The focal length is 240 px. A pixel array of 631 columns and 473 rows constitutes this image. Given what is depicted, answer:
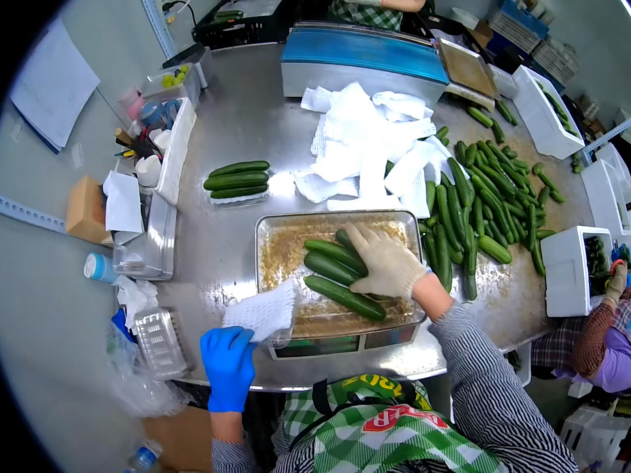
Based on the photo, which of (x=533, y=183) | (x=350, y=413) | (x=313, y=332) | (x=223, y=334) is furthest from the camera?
(x=533, y=183)

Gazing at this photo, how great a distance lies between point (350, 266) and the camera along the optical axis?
1.412ft

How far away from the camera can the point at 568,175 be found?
2.474 feet

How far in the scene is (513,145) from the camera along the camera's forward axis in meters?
0.704

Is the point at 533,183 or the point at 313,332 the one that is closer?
the point at 313,332

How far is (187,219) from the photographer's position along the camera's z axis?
0.607 meters

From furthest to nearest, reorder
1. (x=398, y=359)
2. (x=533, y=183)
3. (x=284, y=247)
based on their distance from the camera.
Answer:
(x=533, y=183)
(x=398, y=359)
(x=284, y=247)

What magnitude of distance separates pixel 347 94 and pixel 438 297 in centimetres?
56.5

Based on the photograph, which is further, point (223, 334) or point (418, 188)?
point (418, 188)

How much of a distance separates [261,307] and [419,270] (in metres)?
0.258

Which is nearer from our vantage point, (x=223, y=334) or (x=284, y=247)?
(x=223, y=334)

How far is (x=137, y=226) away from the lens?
1.375ft

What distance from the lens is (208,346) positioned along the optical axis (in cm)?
31.5

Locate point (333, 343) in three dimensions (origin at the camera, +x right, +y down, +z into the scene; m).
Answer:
(0.033, 0.225, 0.474)

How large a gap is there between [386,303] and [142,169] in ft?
2.160

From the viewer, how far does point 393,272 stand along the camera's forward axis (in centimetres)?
35.2

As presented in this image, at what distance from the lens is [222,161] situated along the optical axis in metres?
0.647

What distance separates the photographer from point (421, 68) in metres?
0.538

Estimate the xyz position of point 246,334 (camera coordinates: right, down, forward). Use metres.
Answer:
(-0.109, 0.148, 0.337)

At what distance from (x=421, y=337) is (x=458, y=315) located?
0.278 metres

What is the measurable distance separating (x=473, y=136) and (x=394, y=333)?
0.757 metres

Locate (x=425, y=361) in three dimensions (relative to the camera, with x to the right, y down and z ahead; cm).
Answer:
(27.5, 32.4, 51.4)

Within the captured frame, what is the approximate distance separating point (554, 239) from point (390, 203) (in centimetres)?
69.4
